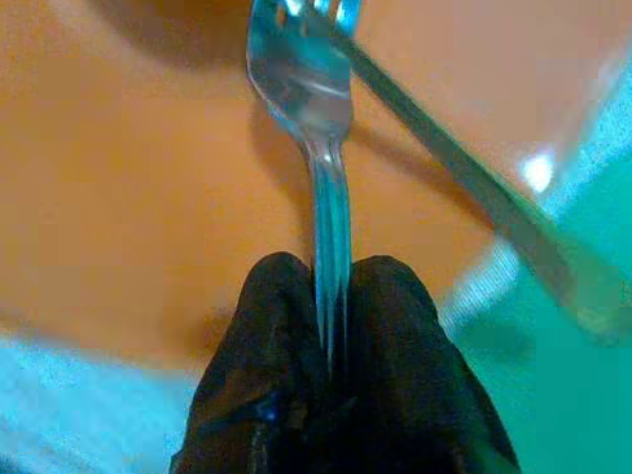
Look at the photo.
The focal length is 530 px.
Estimate the distance that separates the silver fork seen at <315, 90> and point <391, 171>.
=> 2.9 centimeters
depth from camera for point <110, 460>
=> 13.6 centimeters
Between point <342, 285> and point <16, 74>, how far is it?
=> 7.5 centimeters
Give the depth of the silver fork seen at <315, 90> relative to the camera.
=> 11.4 centimeters
